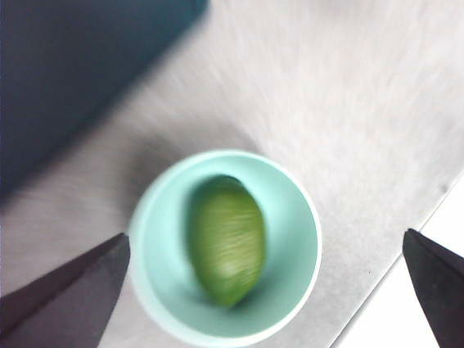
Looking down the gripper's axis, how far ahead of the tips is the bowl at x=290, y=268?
109 mm.
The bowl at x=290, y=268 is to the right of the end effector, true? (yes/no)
Yes.
